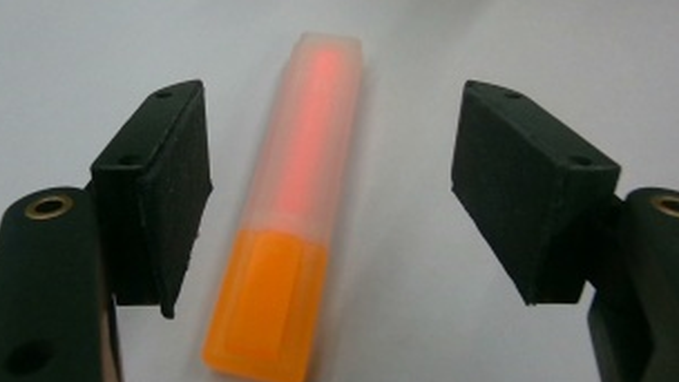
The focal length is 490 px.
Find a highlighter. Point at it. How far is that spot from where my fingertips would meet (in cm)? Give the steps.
Where the fingertips would meet: at (320, 120), depth: about 10.8 cm
Highlighter: at (262, 331), depth: about 11.9 cm
Forward = object depth - fingertip depth = 11.9 - 10.8 = 1.1 cm
Right of the fingertips: about -1.4 cm
Down from the fingertips: about 5.1 cm
Distance = sqrt(forward^2 + right^2 + down^2) = sqrt(1.1^2 + (-1.4)^2 + 5.1^2) = 5.4 cm
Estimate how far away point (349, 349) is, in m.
0.131
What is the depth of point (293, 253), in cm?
13.1
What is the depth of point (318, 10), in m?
0.206
